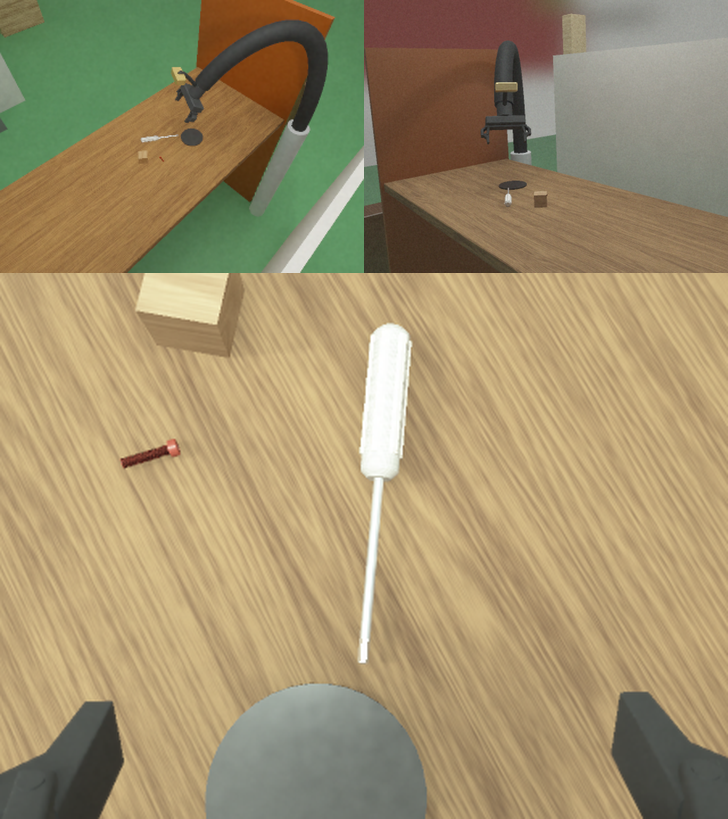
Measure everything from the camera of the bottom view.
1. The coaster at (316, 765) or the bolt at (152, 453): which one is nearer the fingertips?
The coaster.
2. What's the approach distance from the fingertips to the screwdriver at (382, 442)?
16.6 centimeters.
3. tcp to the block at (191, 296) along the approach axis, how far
18.1 centimeters.
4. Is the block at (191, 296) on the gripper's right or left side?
Left.
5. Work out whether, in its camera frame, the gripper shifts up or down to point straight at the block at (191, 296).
Up.
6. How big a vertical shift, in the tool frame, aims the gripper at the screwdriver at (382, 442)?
1.5 centimeters up.
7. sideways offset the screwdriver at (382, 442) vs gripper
0.9 centimeters to the right.
